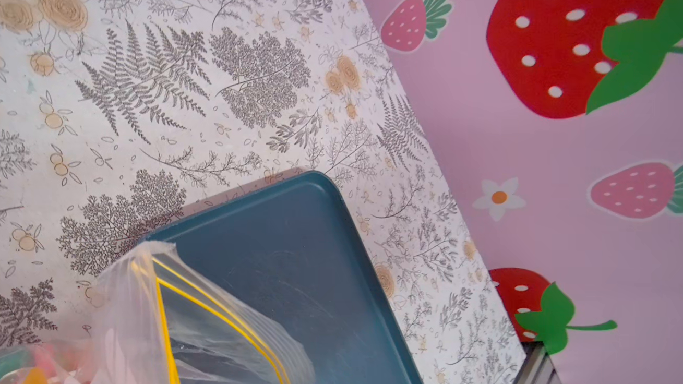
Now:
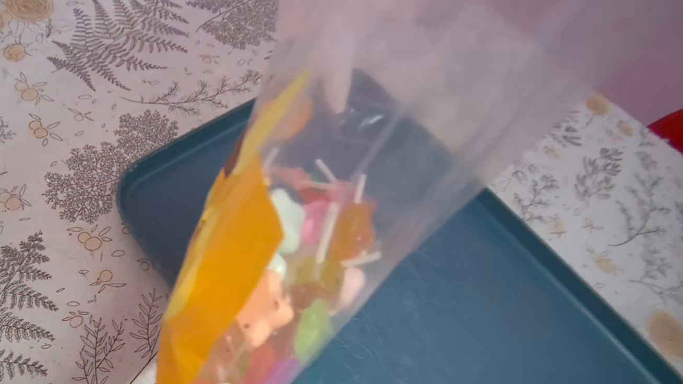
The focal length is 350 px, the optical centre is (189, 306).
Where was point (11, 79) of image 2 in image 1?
[36, 96]
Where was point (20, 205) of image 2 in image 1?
[33, 246]
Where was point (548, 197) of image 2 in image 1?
[423, 320]
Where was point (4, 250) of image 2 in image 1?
[14, 292]
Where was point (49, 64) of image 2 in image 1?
[76, 90]
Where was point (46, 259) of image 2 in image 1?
[54, 309]
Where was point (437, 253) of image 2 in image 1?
[350, 355]
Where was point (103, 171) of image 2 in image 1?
[115, 227]
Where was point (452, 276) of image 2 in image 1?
[355, 375]
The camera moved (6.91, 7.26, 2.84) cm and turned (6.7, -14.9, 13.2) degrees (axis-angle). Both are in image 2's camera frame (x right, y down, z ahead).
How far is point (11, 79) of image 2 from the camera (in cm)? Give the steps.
Match in image 1: (36, 96)
Lens distortion: small, but non-square pixels can throw off triangulation
Depth by eye ≈ 27.0 cm
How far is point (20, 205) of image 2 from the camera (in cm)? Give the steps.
Match in image 1: (33, 246)
Lens distortion: small
Without the rotation = (33, 246) rotated by (-6.7, 14.9, -13.2) degrees = (129, 314)
Shift in x = 129 - 20 = 109 px
Pixels from centre = 129 - 189 = -60 px
Depth = (focal length × move right - pixels from centre × move ahead) / shift = (350 × 6.91 - (-60) × 2.84) / 109 = (2418.5 - (-170.4)) / 109 = 2588.9 / 109 = 23.8 cm
